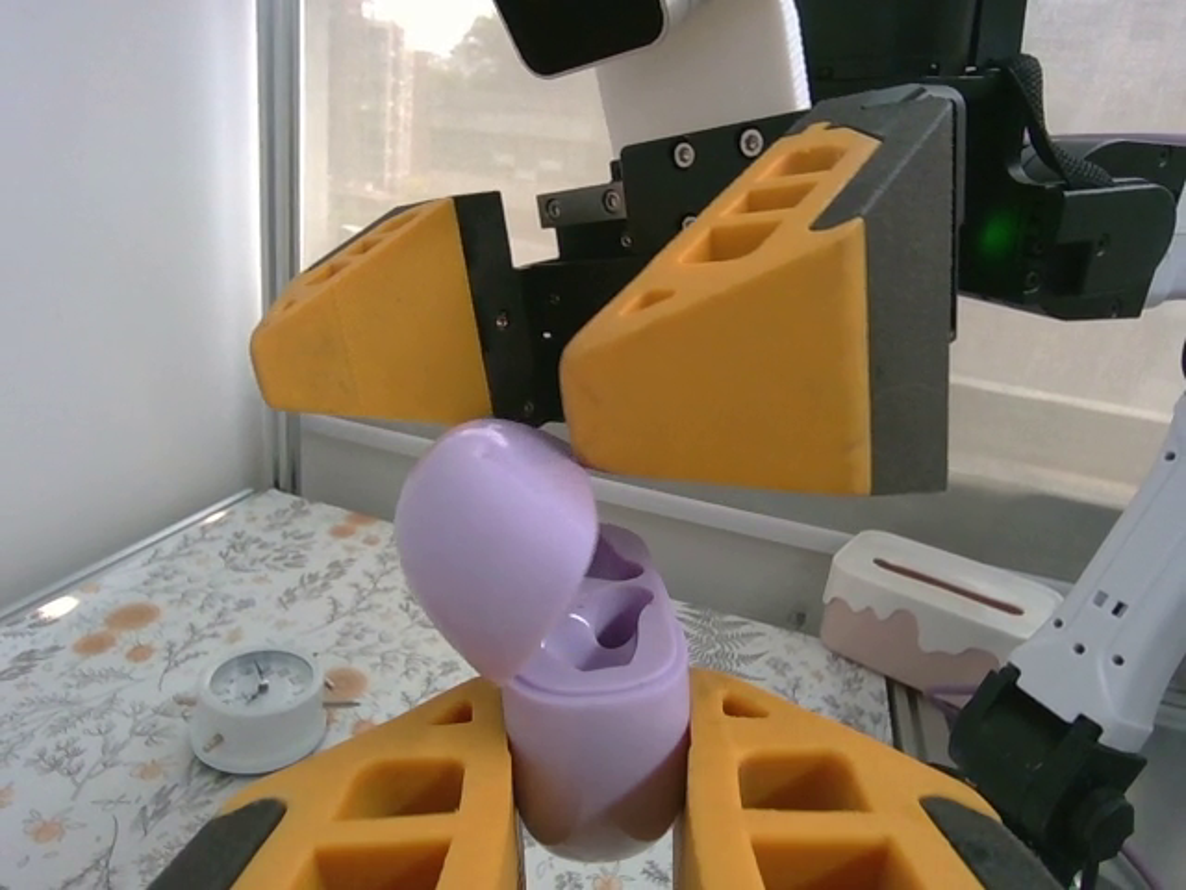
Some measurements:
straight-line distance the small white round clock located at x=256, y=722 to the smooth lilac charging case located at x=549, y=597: 476 mm.
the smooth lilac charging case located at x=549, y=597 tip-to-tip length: 48 mm.
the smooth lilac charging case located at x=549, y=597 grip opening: 23 mm.
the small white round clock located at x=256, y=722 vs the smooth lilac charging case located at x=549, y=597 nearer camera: The smooth lilac charging case.
